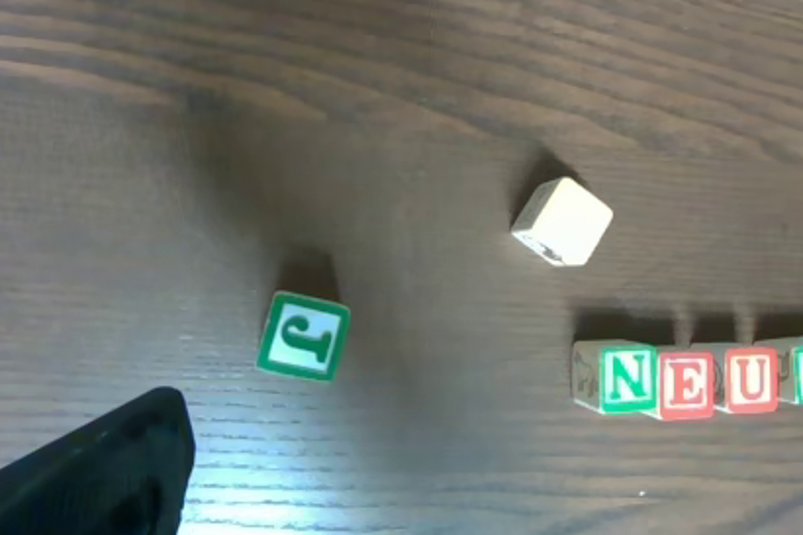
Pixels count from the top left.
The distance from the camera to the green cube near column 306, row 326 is twenty-five centimetres.
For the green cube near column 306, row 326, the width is three centimetres.
